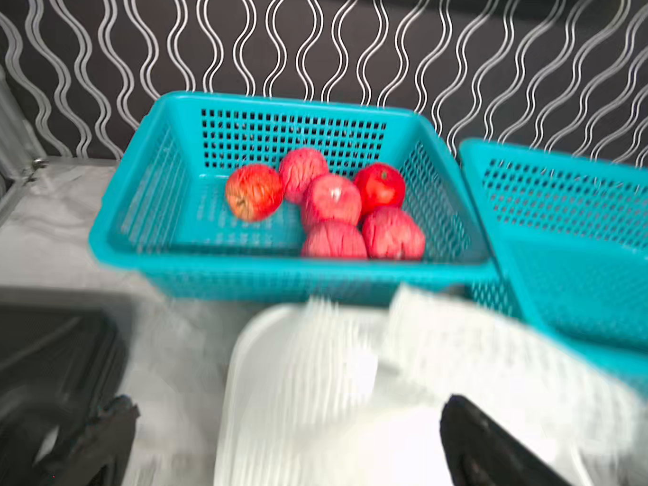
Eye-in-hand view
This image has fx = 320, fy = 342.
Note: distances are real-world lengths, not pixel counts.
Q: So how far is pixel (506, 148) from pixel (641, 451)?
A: The 3D distance between pixel (506, 148) and pixel (641, 451) comes to 11.8 inches.
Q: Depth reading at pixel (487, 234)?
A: The scene depth at pixel (487, 234) is 11.9 inches.
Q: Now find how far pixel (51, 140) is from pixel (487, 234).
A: Pixel (487, 234) and pixel (51, 140) sit about 23.4 inches from each other.
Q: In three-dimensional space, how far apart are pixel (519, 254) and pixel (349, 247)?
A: Pixel (349, 247) lies at a distance from pixel (519, 254) of about 10.0 inches.
